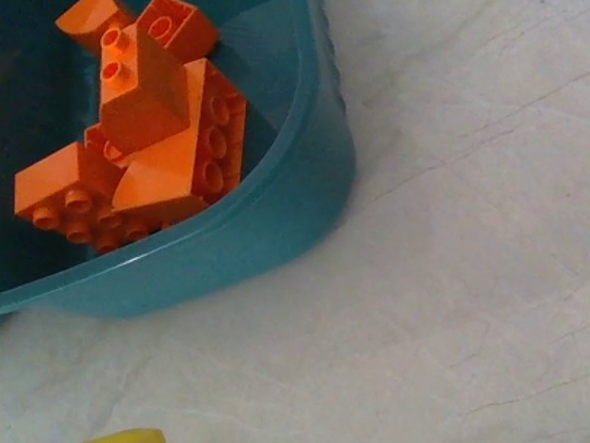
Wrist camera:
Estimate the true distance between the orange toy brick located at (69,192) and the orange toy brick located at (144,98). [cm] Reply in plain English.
The distance is about 5.1 centimeters.
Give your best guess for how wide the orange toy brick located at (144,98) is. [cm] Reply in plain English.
That'd be about 3.3 centimeters.
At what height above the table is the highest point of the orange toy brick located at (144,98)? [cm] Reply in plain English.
It reaches 6.7 centimeters.
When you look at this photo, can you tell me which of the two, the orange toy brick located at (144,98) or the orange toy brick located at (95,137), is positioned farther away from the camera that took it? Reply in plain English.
The more distant is the orange toy brick located at (95,137).
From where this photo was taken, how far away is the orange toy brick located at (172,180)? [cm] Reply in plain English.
Its depth is about 21.7 centimeters.
